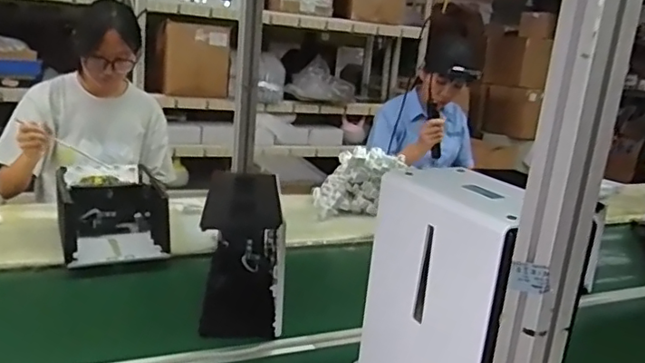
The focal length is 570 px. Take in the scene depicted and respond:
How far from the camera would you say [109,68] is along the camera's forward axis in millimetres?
1573

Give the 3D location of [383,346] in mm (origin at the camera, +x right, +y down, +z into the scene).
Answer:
(77, 206, 710)

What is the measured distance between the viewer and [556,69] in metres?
0.446

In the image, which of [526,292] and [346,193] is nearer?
[526,292]

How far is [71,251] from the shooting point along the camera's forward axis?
115.7 centimetres

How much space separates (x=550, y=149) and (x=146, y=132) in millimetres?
1532

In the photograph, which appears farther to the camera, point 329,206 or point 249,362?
point 329,206

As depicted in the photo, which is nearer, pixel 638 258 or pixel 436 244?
pixel 436 244

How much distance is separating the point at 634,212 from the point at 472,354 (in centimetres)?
169.3

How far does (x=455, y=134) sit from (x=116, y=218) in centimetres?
134.7

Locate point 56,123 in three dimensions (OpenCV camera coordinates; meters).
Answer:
(-0.783, -0.169, 1.665)

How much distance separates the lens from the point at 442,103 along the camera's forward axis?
6.963 ft

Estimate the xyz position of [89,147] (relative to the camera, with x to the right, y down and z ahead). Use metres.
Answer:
(-0.695, -0.101, 1.685)

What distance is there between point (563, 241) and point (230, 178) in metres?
0.794

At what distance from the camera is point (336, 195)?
1654mm

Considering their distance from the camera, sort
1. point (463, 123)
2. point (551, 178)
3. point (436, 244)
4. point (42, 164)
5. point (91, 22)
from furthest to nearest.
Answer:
point (463, 123), point (42, 164), point (91, 22), point (436, 244), point (551, 178)

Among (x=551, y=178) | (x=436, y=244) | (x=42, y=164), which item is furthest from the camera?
(x=42, y=164)

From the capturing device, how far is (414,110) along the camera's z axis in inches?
83.06

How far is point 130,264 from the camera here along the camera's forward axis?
1.174m

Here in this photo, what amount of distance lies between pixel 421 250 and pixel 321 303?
1.880ft

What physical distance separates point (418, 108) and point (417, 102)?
0.026 m

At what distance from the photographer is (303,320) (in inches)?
42.80

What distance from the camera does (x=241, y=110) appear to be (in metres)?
1.258
